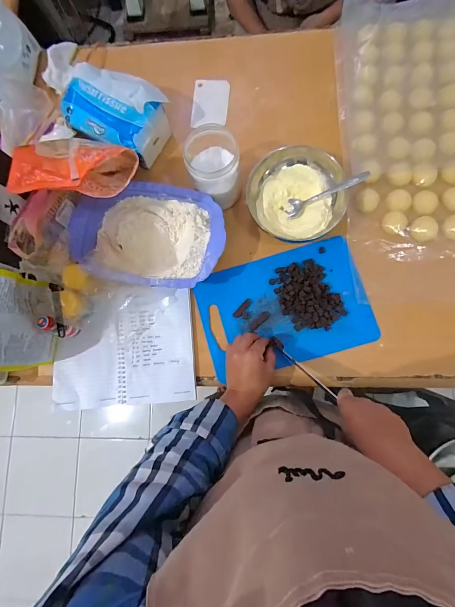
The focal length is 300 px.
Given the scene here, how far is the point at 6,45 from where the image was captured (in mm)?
603

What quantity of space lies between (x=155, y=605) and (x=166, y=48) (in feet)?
2.96

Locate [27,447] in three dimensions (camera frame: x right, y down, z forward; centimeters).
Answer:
(-93.0, 66.9, 140.9)

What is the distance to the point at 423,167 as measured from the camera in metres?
0.56

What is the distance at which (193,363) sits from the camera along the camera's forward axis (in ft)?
1.79

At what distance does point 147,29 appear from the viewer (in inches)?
61.05

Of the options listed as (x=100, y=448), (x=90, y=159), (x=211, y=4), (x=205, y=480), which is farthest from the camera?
(x=211, y=4)

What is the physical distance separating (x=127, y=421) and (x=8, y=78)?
1288mm

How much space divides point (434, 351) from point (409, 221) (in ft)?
0.77

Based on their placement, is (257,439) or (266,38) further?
(266,38)

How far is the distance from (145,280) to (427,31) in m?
0.72

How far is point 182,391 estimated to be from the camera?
53.6 centimetres

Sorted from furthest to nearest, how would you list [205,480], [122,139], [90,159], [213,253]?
[122,139], [213,253], [90,159], [205,480]

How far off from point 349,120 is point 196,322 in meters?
0.48

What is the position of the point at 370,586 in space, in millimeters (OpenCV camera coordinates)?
(60, 118, 127)

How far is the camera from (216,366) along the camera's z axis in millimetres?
546

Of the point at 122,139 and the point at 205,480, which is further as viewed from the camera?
the point at 122,139

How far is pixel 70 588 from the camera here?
8.48 inches

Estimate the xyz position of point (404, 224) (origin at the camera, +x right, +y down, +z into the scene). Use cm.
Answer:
(32.0, -14.2, 54.6)

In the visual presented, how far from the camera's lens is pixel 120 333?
558 mm

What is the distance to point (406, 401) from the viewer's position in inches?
47.28

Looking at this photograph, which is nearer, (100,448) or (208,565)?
(208,565)

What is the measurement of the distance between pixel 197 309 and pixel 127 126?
356 mm
